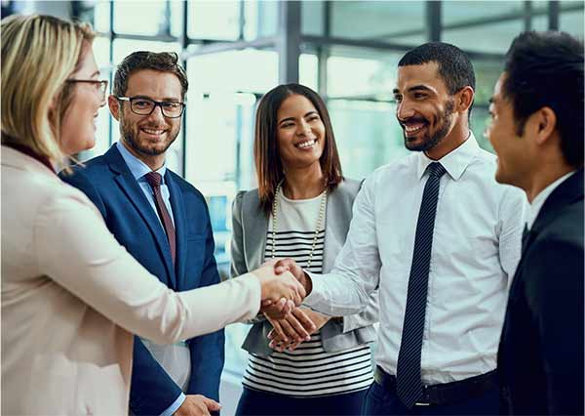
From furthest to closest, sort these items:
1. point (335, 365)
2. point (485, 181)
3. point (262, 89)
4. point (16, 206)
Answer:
point (262, 89) > point (335, 365) > point (485, 181) > point (16, 206)

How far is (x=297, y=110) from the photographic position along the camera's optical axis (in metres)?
2.82

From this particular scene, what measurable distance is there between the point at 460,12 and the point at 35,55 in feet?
17.9

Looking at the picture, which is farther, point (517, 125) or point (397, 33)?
point (397, 33)

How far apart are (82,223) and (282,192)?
4.40 ft

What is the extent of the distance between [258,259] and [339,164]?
445 mm

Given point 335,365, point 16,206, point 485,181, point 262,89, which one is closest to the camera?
point 16,206

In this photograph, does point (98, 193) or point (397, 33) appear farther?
point (397, 33)

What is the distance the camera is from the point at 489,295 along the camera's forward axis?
212 cm

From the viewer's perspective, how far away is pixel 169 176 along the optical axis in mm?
2508

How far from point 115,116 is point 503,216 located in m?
1.19

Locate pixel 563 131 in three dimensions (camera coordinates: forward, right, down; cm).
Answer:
(155, 50, -14)

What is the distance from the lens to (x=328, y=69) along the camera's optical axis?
6188 mm

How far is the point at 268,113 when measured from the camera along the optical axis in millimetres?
2855

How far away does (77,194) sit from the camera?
161 cm

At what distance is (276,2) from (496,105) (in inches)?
181

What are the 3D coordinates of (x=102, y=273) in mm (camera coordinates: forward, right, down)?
(1575, -356, 123)

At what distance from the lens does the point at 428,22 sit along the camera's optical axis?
6.52 meters

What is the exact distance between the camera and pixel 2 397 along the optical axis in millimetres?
1634

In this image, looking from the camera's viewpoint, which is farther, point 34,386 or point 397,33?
point 397,33

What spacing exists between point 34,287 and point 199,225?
933 mm

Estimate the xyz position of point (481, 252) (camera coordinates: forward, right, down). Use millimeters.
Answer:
(2133, 479, 113)

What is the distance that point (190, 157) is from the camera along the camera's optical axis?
23.6ft
